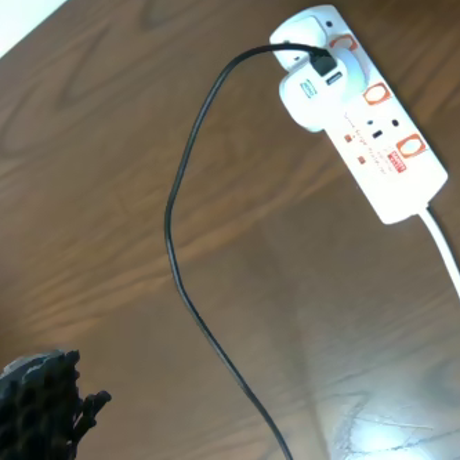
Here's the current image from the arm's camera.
(1) Is the separation between the white adapter at [340, 101] and the tool tip below 200 millimeters? True or false?
Solution: false
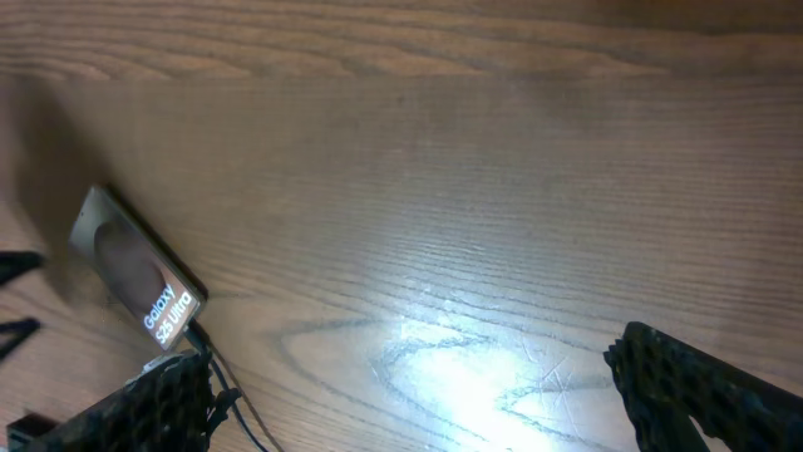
(2) Is the separation between the phone at [152, 283] and the tool tip below 600 millimeters? True or false?
Solution: true
